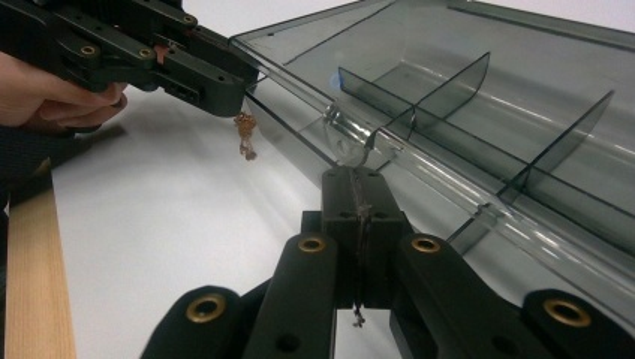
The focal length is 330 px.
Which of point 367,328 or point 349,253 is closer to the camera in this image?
point 349,253

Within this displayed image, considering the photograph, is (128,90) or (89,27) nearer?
(89,27)

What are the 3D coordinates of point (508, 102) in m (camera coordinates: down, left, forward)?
(-0.044, -0.107, 0.180)

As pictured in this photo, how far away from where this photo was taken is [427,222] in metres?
0.140

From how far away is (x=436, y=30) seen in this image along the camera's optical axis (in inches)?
7.65

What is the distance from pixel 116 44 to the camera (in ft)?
0.479

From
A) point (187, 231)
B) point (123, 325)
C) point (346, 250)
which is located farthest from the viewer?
point (187, 231)

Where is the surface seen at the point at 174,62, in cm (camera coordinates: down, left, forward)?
(-5.5, 6.6, 15.1)

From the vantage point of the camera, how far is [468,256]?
0.131 m

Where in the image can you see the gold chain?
(243, 138)

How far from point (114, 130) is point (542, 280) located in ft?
0.936

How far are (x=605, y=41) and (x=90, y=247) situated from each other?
26.5 cm

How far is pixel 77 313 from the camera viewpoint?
15.2 cm

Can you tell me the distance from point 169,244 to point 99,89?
8.4 cm

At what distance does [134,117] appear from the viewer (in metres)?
0.261

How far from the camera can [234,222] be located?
0.171 metres

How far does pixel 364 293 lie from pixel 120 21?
0.648ft

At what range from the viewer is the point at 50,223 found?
8.86 inches
